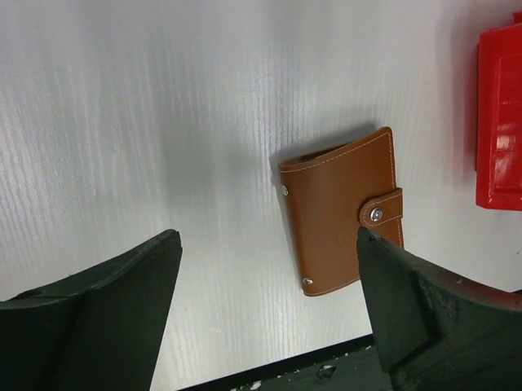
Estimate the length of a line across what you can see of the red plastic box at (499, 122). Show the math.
Physical span ≈ 11.7 cm
Edges: (499, 28), (499, 208)
Span in pixels = 208 - 28 = 180 px
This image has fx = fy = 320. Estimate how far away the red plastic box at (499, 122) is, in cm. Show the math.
Distance = focal length * physical span / span in pixels = 320 * 11.7 / 180 = 20.8 cm
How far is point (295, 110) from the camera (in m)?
0.187
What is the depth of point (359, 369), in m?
0.294
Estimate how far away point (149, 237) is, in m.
0.184
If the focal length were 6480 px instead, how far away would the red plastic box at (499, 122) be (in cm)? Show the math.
Distance = focal length * physical span / span in pixels = 6480 * 11.7 / 180 = 421.2 cm
